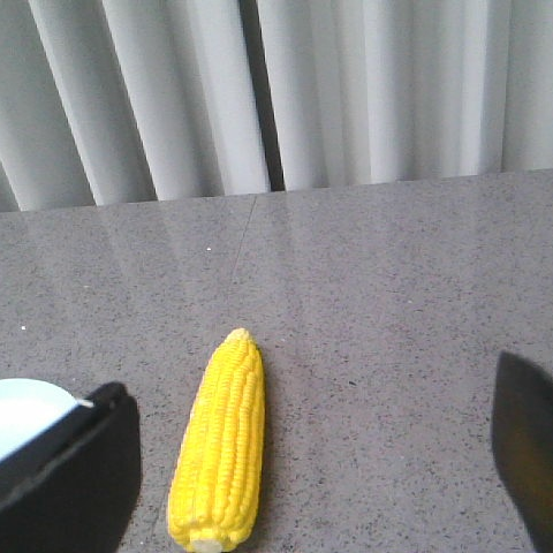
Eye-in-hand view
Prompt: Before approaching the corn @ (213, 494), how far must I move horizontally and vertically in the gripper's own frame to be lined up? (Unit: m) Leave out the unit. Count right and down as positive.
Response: [-0.06, 0.16]

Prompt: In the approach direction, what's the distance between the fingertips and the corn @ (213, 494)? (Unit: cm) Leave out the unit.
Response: 15

